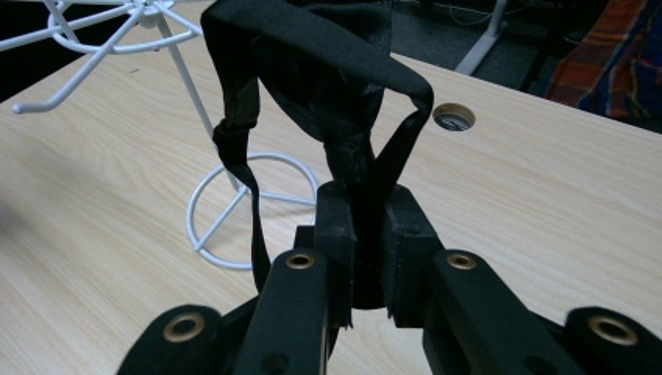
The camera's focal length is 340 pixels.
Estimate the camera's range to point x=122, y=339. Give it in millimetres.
About 278 millimetres.
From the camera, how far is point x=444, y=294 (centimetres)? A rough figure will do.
About 7 centimetres.
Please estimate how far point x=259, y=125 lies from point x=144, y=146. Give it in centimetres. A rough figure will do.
About 14 centimetres.
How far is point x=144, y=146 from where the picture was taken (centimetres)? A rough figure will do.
About 41 centimetres.
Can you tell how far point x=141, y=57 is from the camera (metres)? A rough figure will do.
About 0.52 metres.
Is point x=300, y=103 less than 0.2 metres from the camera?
Yes.
